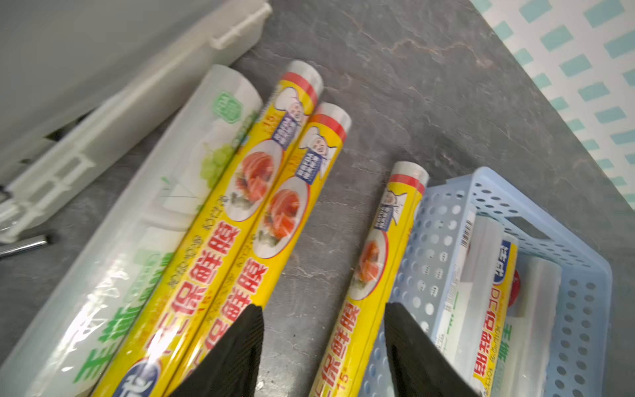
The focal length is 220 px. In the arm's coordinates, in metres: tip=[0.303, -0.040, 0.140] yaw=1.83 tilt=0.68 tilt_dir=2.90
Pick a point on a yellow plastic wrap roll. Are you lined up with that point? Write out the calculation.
Yellow plastic wrap roll: at (144, 366)
Where the gripper would land if lowered vertically: (279, 272)
Offset right in the image ≈ -0.089 m
Offset up in the image ≈ -0.049 m
Image right, in the arm's axes = (cos(yaw), sin(yaw)) = (cos(1.83), sin(1.83)) = (-0.256, 0.967)
Image up, in the arm's axes = (-sin(yaw), cos(yaw)) = (-0.967, -0.256)
Move = offset right × image right + offset up × image up = -0.089 × (-0.256, 0.967) + (-0.049) × (-0.967, -0.256) = (0.070, -0.074) m
New position = tip + move = (0.303, -0.040) + (0.070, -0.074) = (0.373, -0.114) m
Distance to move = √(0.070² + (-0.074)²) = 0.102 m
Lined up (within 0.02 m)? 0.102 ≥ 0.02, so no
